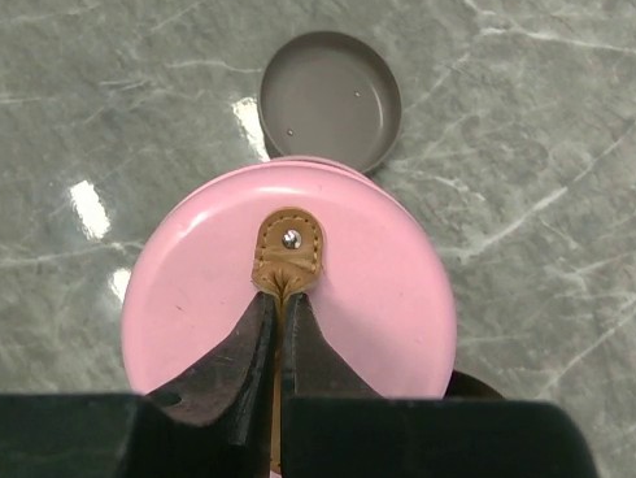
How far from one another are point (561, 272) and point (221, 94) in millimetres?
299

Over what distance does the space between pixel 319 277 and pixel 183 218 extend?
0.045m

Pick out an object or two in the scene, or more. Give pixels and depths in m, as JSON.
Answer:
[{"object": "pink lid", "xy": [187, 303], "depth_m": 0.153}]

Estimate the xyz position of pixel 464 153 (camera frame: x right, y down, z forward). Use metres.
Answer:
(0.115, -0.067, 0.405)

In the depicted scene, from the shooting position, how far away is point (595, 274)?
0.397 m

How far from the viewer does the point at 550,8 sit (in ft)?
1.381

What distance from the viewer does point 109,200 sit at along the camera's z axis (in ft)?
1.284

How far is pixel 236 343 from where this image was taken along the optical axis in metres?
0.101

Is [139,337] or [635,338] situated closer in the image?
[139,337]

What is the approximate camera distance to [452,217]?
1.307 feet

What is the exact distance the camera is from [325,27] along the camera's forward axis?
0.413m

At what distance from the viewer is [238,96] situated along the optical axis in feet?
1.325

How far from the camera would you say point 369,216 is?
15.2 cm

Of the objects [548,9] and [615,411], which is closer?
[615,411]

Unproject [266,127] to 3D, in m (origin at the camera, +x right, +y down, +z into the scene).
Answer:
(-0.037, -0.079, 0.363)

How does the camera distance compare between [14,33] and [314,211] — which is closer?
[314,211]

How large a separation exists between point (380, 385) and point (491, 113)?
31.8 cm

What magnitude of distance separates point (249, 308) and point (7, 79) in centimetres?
38.8
